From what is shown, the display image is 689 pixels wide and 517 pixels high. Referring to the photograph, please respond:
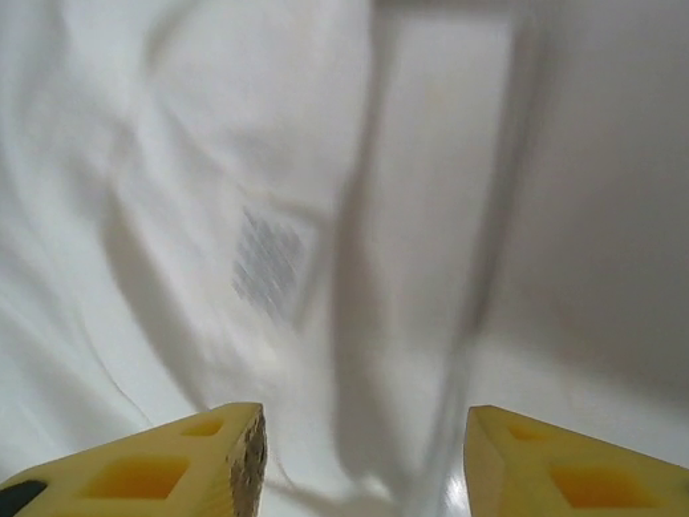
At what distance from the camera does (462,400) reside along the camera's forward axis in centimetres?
13.8

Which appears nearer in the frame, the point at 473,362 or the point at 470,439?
the point at 470,439

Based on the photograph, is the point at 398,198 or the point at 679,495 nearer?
the point at 679,495

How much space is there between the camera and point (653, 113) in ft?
0.378

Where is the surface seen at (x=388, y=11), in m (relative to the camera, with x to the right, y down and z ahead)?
(0.012, -0.069, 0.144)

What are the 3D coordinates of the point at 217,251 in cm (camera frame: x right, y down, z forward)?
(-4.2, -0.2, 17.2)

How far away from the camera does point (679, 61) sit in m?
0.113

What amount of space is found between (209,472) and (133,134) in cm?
14.2

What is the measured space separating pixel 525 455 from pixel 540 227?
70 mm

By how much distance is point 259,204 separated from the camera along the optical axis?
16.5cm

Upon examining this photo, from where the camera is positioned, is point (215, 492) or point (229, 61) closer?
point (215, 492)

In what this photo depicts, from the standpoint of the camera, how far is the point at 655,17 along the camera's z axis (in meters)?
0.114

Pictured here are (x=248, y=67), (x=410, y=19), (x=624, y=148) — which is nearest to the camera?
(x=624, y=148)

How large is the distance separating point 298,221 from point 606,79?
91mm

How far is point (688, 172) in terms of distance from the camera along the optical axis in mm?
113

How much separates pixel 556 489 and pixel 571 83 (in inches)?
3.79

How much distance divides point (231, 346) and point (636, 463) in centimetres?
12.7

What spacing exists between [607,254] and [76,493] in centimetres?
11.4

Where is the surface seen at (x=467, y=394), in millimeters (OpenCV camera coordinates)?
(33, 36, 138)

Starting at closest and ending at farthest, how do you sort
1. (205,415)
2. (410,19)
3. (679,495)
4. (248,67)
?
(679,495) < (205,415) < (410,19) < (248,67)

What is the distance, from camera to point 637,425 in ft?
0.393

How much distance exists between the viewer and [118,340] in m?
0.186

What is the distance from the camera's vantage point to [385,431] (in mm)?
149
